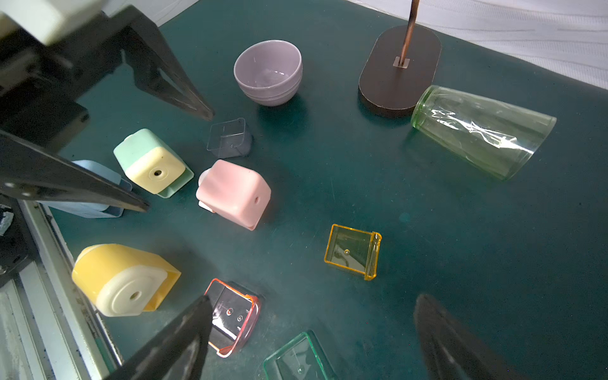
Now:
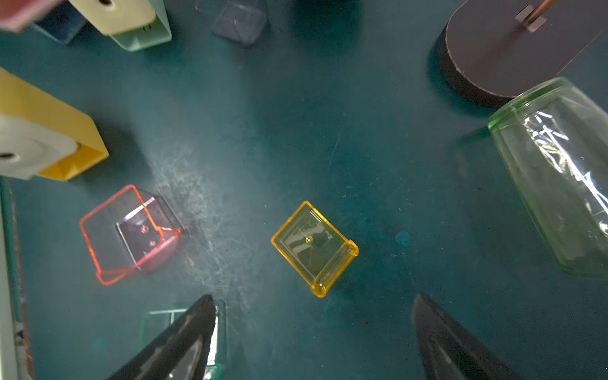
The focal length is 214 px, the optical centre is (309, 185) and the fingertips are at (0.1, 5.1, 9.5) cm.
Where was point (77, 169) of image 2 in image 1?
[162, 297]
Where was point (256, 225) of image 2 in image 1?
[307, 262]
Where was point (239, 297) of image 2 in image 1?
[320, 320]
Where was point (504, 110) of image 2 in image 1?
[415, 113]
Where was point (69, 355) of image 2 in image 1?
out of view
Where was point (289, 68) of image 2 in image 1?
[279, 155]
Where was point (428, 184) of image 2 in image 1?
[401, 176]
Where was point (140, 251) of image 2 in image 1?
[235, 328]
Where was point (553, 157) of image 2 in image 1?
[454, 125]
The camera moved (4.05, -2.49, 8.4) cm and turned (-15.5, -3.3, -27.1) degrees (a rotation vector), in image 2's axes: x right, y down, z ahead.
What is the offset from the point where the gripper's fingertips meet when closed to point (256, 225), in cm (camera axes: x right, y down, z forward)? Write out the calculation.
Match in image 1: (307, 262)
Lens distortion: small, but non-square pixels can throw off triangulation
Depth ≈ 21.1 cm
Right of the camera ≈ -5.2 cm
Down from the camera ≈ 3.6 cm
From the fingertips = (right, down, depth) − fingertips = (-5.2, 3.6, 21.1) − (0.1, 5.1, 9.5) = (-5.3, -1.5, 11.6) cm
If I closed now, would that point be between the fingertips? no
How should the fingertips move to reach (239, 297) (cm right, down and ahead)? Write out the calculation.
Match in image 1: (320, 320)
Lens distortion: small
With the camera's turn undone = (320, 320) rotated by (15.5, 3.3, 27.1) degrees = (287, 245)
Disparity in y = 245 − 297 = -52 px
Pixels from centre = 245 − 185 = 60 px
Depth = (focal length × move down − pixels from centre × move ahead) / disparity = (214 × (-2.49) − 60 × 8.4) / (-52) = (-532.86 − 504) / (-52) = -1036.86 / (-52) = 19.9 cm
Right of the camera ≈ -6.6 cm
Down from the camera ≈ 9.8 cm
From the fingertips = (right, down, depth) − fingertips = (-6.6, 9.8, 19.9) − (0.1, 5.1, 9.5) = (-6.7, 4.7, 10.4) cm
If I closed now, would that point be between the fingertips? no
